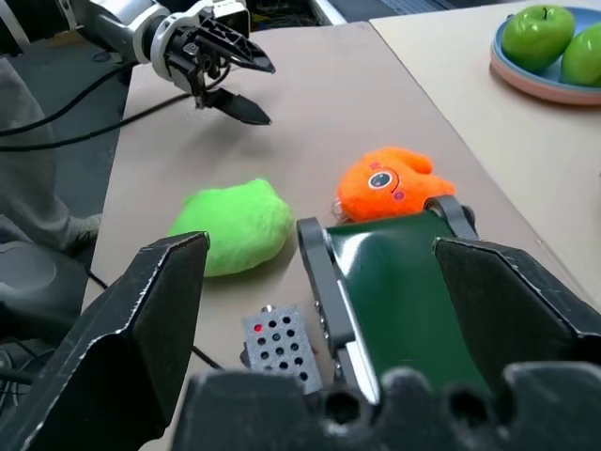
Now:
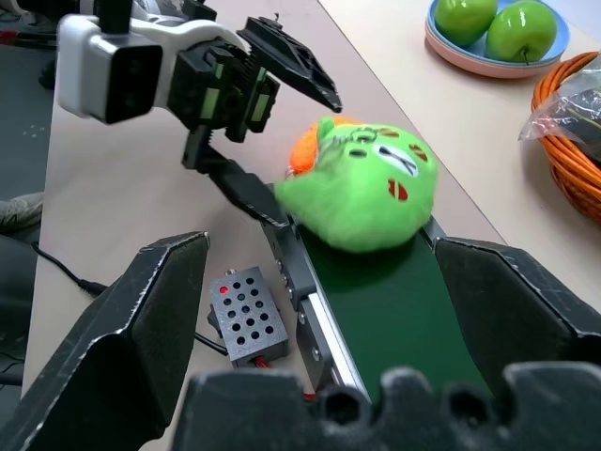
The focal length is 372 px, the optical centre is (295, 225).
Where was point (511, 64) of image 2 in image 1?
[591, 89]
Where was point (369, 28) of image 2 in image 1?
[429, 56]
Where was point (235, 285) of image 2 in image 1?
[270, 323]
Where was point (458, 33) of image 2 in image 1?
[528, 58]
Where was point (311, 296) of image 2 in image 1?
[348, 345]
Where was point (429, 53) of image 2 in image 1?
[495, 79]
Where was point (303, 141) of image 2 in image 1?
[352, 173]
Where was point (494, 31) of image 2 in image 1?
[571, 54]
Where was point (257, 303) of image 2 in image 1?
[292, 346]
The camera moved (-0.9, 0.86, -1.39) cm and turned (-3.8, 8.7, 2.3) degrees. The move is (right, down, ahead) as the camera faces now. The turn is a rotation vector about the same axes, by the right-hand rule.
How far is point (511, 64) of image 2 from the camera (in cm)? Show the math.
In image 1: (591, 89)
Lens distortion: small
With the camera's turn undone = (591, 89) rotated by (3.8, -8.7, -2.3) degrees = (509, 65)
Parallax in x = 509 − 511 = -2 px, too small to triangulate
Estimated depth ≈ 44.9 cm
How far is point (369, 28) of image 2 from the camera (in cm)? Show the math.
In image 1: (429, 56)
Lens distortion: small
With the camera's turn undone = (429, 56) rotated by (3.8, -8.7, -2.3) degrees = (364, 29)
Parallax in x = 364 − 369 = -5 px, too small to triangulate
Estimated depth ≈ 55.5 cm
